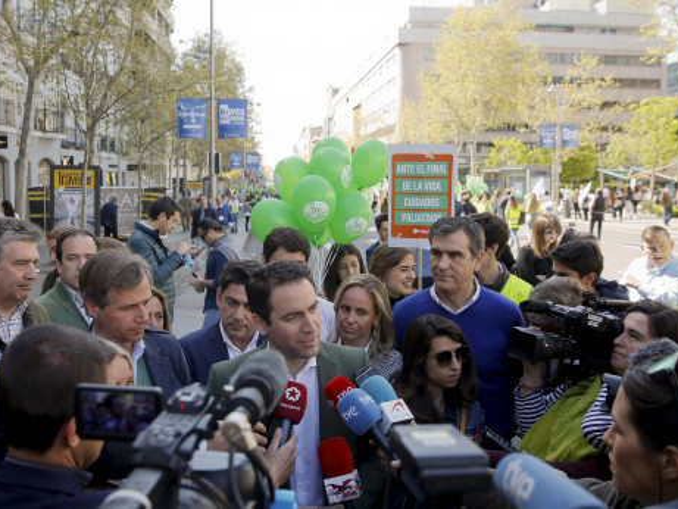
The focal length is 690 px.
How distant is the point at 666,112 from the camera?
53.7m

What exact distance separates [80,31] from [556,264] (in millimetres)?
14738

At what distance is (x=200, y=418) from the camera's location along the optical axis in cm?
135

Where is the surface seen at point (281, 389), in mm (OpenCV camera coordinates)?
(-124, 289, 1473)

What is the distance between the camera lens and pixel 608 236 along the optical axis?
2870cm

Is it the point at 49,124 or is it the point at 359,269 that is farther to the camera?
the point at 49,124

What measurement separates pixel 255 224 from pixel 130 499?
6826 mm

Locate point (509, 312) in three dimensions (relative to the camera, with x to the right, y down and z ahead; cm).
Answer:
(98, 34, 404)

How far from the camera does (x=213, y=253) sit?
276 inches

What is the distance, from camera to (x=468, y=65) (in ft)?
163

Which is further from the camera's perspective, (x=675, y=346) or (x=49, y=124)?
(x=49, y=124)

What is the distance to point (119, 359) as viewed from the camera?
2267 millimetres

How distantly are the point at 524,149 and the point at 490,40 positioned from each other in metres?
18.9

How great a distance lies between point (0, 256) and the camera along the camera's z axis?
377cm

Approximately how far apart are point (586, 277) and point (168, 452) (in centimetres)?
434

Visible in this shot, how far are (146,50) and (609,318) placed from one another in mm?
18853

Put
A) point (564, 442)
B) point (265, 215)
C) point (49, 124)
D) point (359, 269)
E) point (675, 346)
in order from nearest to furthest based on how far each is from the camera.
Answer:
1. point (675, 346)
2. point (564, 442)
3. point (359, 269)
4. point (265, 215)
5. point (49, 124)

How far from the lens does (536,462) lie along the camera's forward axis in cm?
135

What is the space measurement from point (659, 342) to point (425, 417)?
3.88 ft

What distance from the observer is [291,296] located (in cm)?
299

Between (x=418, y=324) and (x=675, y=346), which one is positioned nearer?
(x=675, y=346)

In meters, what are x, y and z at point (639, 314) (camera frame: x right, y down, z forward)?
(1.33, 0.26, 3.14)

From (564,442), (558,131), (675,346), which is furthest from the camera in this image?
(558,131)
